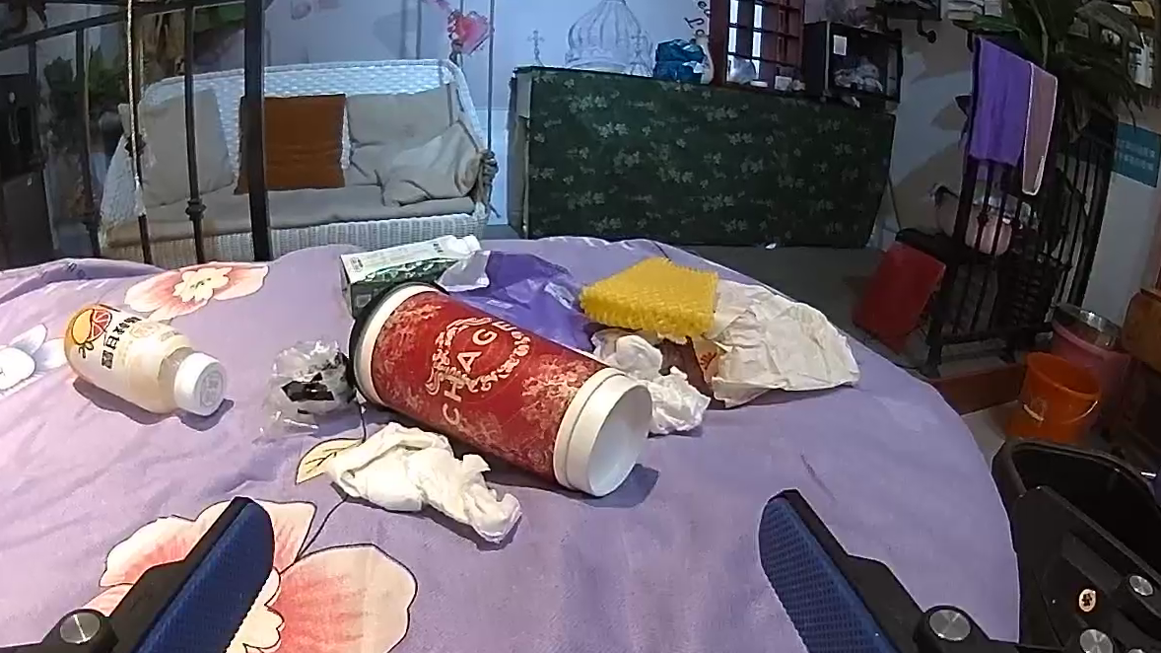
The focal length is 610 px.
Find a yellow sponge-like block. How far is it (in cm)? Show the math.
Pixel: (661, 296)
Edges: (593, 284), (714, 306)
Apparent size = √((714 − 593)² + (306 − 284)²) = 123 px
True size ≈ 8.7 cm
Distance = focal length × true size / apparent size = 610 × 8.7 / 123 = 43.1 cm
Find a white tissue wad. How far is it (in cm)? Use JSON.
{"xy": [776, 345], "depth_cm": 40.8}
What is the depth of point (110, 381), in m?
0.337
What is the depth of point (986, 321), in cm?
165.7
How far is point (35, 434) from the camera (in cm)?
30.1
